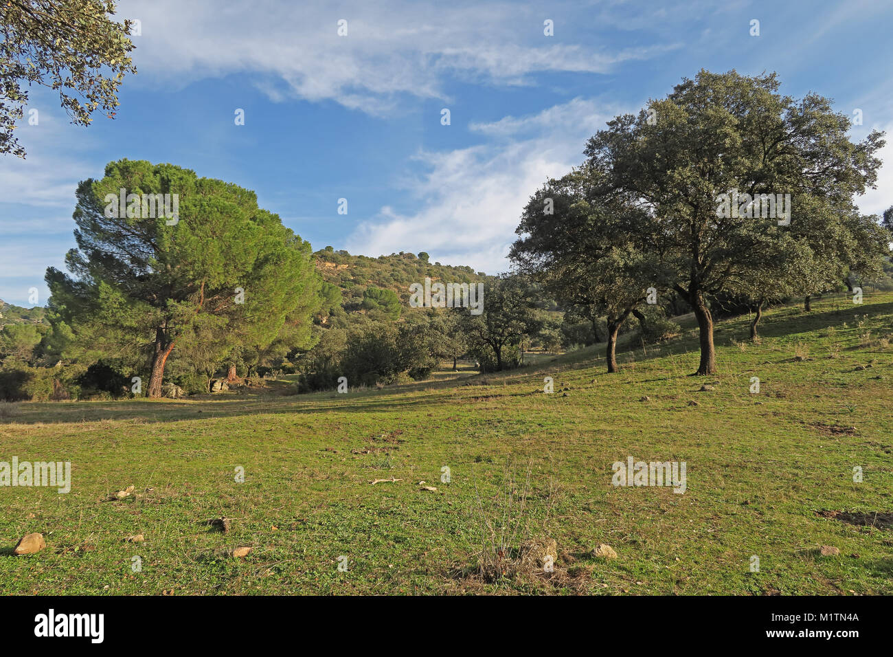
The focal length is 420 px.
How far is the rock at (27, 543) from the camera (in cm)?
475.8
